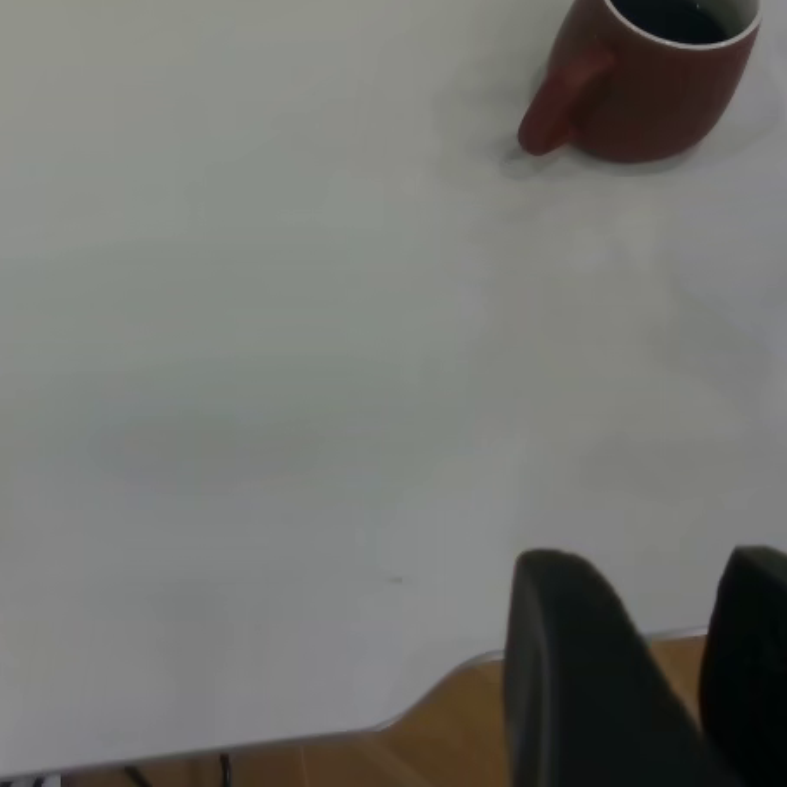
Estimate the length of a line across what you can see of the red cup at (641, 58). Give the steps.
Physical size ~ 8.9 cm
Edges: (561, 25), (731, 96)
Size in the image = sqrt((731 - 561)**2 + (96 - 25)**2) = 184 px
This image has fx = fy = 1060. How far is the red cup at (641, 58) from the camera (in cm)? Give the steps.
Distance = focal length * physical size / size in the image = 1060 * 8.9 / 184 = 51.3 cm
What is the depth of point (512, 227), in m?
0.547
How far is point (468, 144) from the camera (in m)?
0.571
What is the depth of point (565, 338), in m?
0.518
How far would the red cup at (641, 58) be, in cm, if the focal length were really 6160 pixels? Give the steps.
Distance = focal length * physical size / size in the image = 6160 * 8.9 / 184 = 298.0 cm
